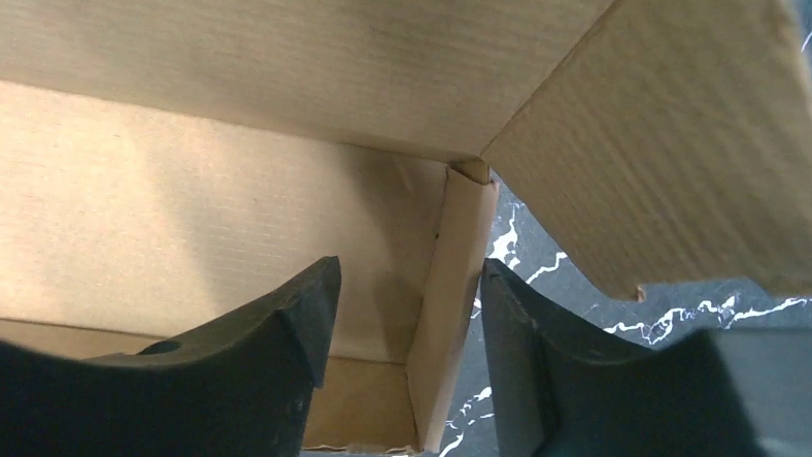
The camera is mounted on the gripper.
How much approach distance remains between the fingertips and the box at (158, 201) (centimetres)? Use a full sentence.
Depth-wise, along the approach, the box at (158, 201) lies in front of the fingers by 3.0 centimetres.
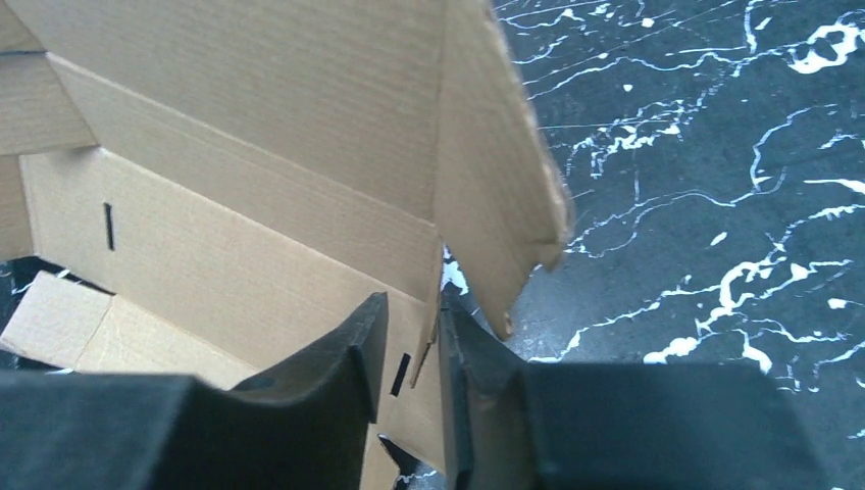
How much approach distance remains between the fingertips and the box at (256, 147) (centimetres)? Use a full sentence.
Depth-wise, along the approach, the box at (256, 147) lies in front of the fingers by 4.6 centimetres.
